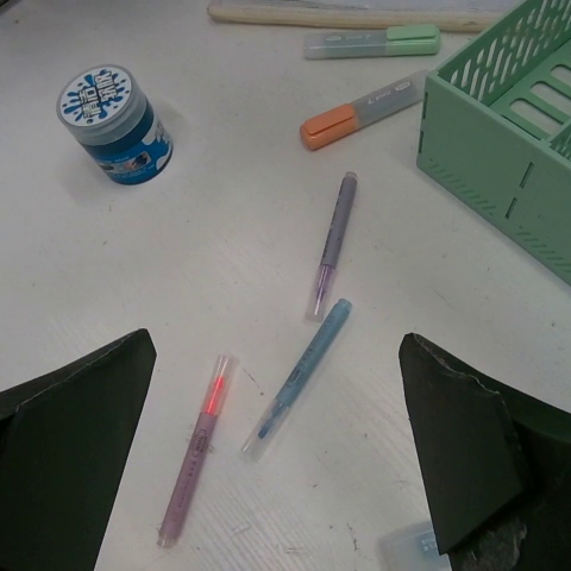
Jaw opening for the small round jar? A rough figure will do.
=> 6 cm
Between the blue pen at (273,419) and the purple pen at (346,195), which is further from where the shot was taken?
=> the purple pen
